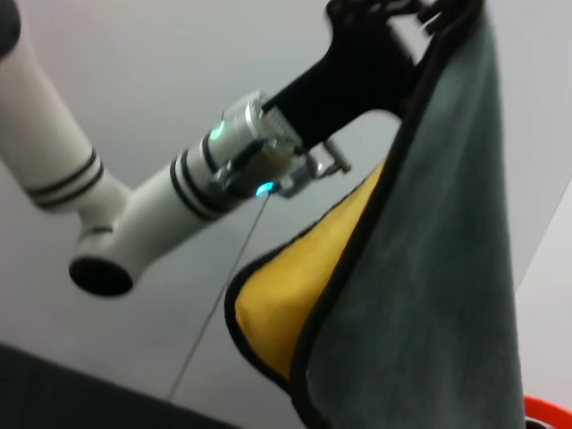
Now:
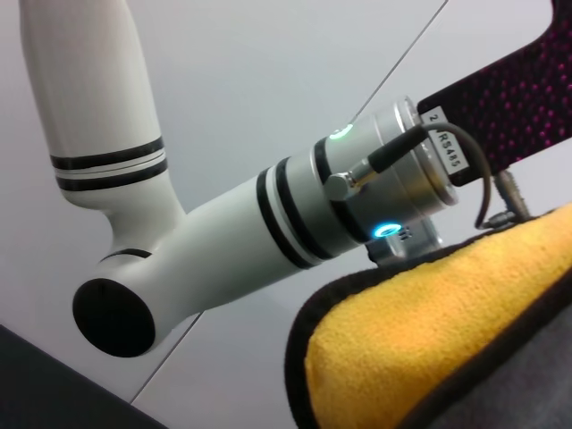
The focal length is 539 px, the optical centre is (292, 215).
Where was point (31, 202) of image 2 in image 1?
[45, 255]
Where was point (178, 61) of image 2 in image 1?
[143, 106]
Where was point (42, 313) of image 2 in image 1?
[76, 348]
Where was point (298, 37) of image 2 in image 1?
[242, 61]
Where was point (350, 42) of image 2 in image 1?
[289, 55]
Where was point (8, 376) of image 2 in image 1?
[61, 406]
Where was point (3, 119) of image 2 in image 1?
[4, 190]
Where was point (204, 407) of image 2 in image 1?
[234, 399]
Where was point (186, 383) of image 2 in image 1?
[213, 382]
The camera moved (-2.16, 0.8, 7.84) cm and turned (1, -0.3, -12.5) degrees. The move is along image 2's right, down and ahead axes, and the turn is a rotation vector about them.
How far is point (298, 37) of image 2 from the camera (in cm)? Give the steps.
Same point in image 1: (242, 61)
Lens distortion: small
Without the rotation = (242, 61) rotated by (-1, 0.3, 12.5) degrees = (278, 64)
Disparity in y = 64 - 37 = 27 px
Pixels from centre = 64 - 215 = -151 px
Depth = (focal length * move down - pixels from centre * move ahead) / disparity = (539 * 0.8 - (-151) * 7.84) / 27 = (431.2 - (-1183.84)) / 27 = 1615.04 / 27 = 59.8 cm
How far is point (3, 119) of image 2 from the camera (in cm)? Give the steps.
Same point in image 1: (4, 190)
Lens distortion: small
Without the rotation = (4, 190) rotated by (-1, 0.3, 12.5) degrees = (19, 138)
Disparity in y = 138 - 119 = 19 px
Pixels from centre = 138 - 215 = -77 px
Depth = (focal length * move down - pixels from centre * move ahead) / disparity = (539 * 0.8 - (-77) * 7.84) / 19 = (431.2 - (-603.68)) / 19 = 1034.88 / 19 = 54.5 cm
